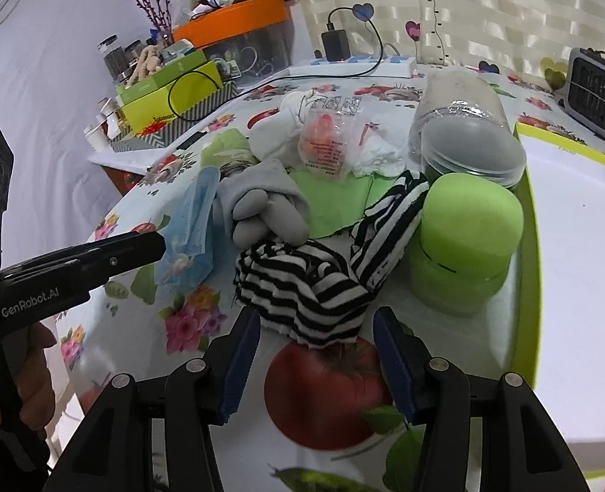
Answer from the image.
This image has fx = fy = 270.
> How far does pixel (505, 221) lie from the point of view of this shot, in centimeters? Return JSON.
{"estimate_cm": 8.8}
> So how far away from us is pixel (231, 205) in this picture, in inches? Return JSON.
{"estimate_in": 6.7}
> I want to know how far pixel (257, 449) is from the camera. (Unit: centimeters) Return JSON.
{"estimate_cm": 10.8}
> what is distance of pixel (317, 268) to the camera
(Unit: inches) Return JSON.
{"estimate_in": 5.3}
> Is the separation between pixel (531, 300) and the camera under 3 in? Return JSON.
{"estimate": false}
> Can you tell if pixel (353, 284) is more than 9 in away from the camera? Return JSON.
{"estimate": false}
